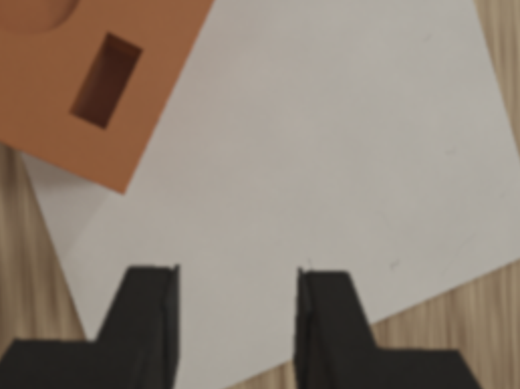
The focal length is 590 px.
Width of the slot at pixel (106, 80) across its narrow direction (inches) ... 0.4
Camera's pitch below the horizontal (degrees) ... 74
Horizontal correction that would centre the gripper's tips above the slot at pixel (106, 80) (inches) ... 2.5
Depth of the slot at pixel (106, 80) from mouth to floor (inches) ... 0.8
